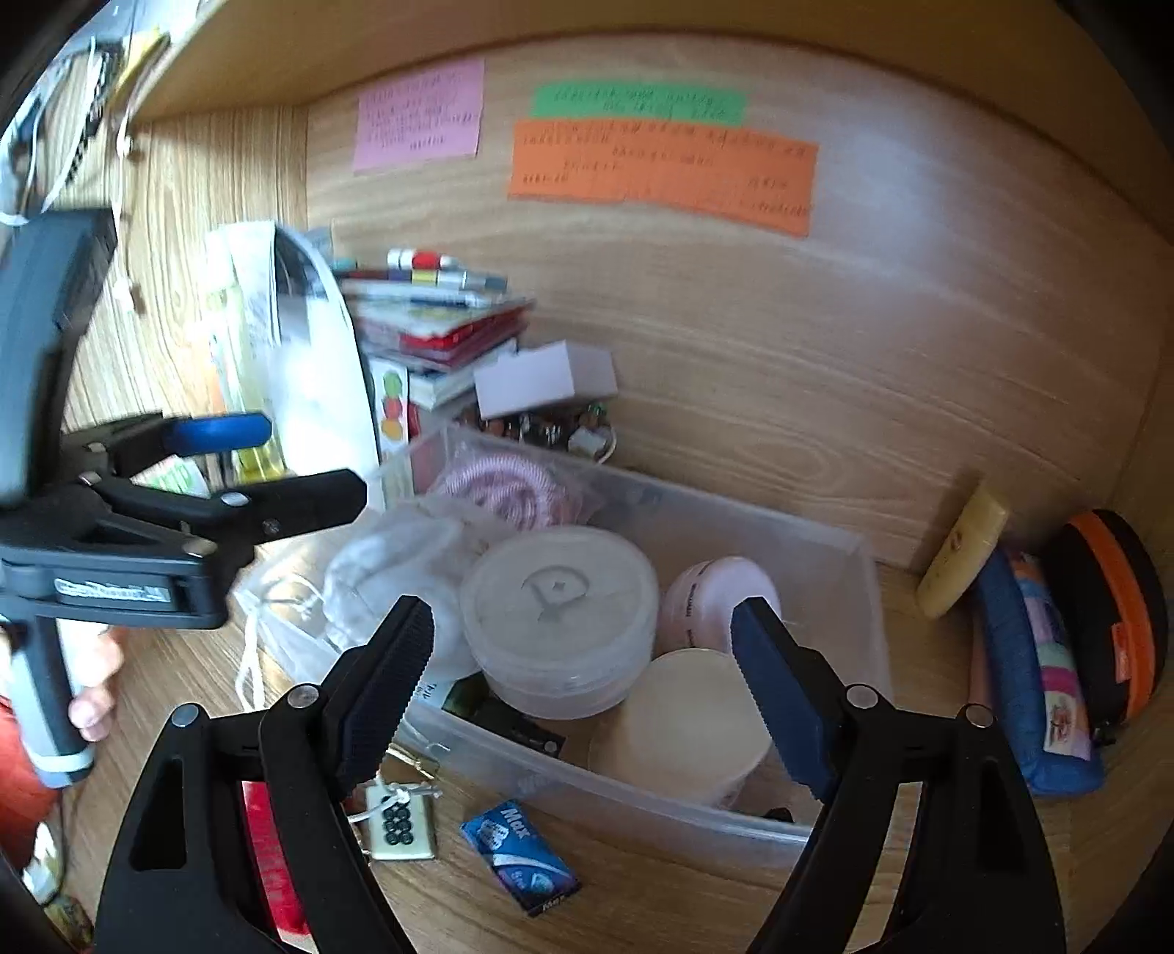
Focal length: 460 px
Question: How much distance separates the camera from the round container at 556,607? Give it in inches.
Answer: Around 5.4in.

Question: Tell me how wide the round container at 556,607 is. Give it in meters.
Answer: Around 0.059m.

